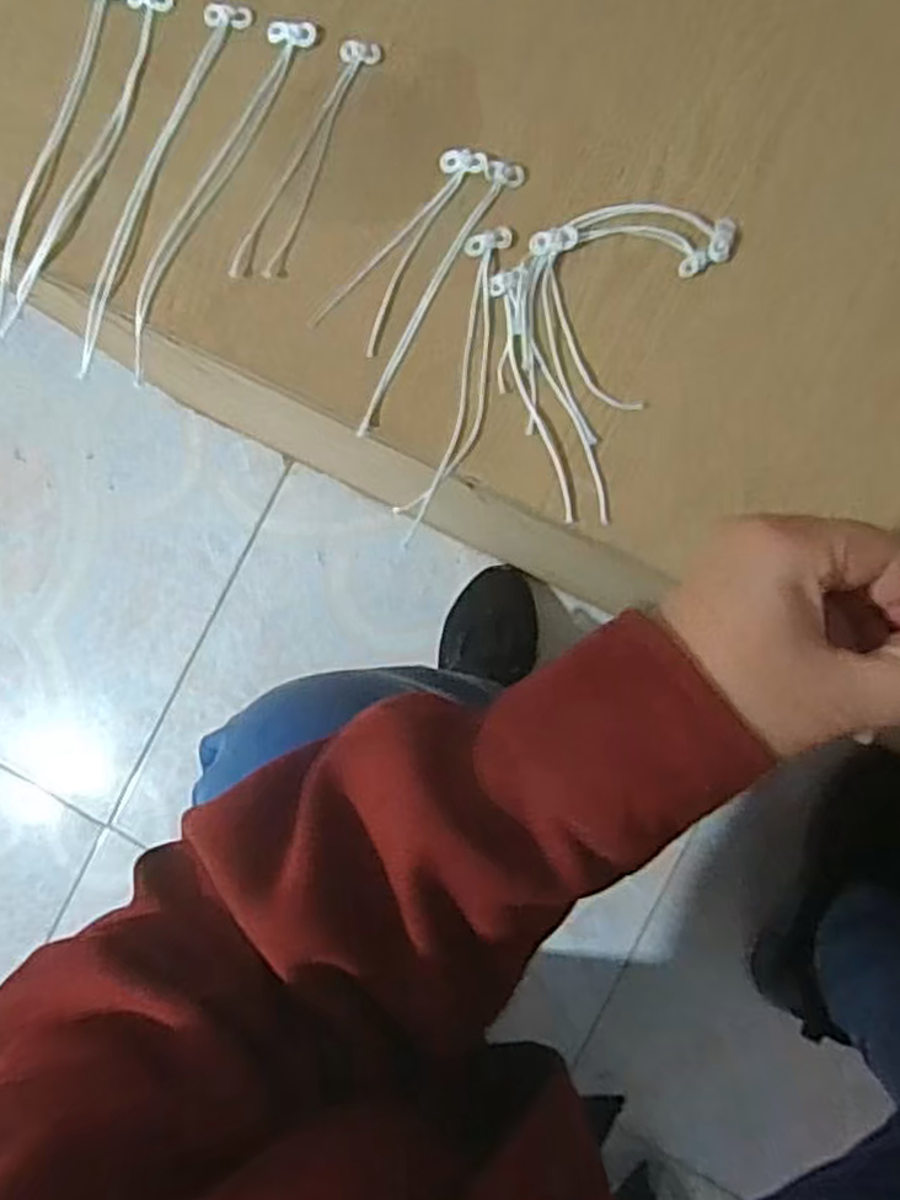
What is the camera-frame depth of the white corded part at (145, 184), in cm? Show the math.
Opposite edges: (249, 9), (81, 368)
Actual size across the view: about 20.4 cm
Size in pixels = sqrt((249 - 81)^2 + (368 - 9)^2) = 396 px
Focal length: about 830 px
Distance = focal length * actual size / size in pixels = 830 * 20.4 / 396 = 42.8 cm
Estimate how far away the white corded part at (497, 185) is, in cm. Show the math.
Opposite edges: (487, 154), (369, 434)
Actual size across the view: about 14.7 cm
Size in pixels = sqrt((487 - 369)^2 + (434 - 154)^2) = 304 px
Distance = focal length * actual size / size in pixels = 830 * 14.7 / 304 = 40.1 cm
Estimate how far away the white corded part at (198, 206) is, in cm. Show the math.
Opposite edges: (307, 20), (134, 350)
Actual size across the view: about 18.9 cm
Size in pixels = sqrt((307 - 134)^2 + (350 - 20)^2) = 373 px
Distance = focal length * actual size / size in pixels = 830 * 18.9 / 373 = 42.1 cm
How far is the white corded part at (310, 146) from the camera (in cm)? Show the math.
Opposite edges: (355, 39), (247, 276)
Actual size across the view: about 13.0 cm
Size in pixels = sqrt((355 - 247)^2 + (276 - 39)^2) = 260 px
Distance = focal length * actual size / size in pixels = 830 * 13.0 / 260 = 41.5 cm
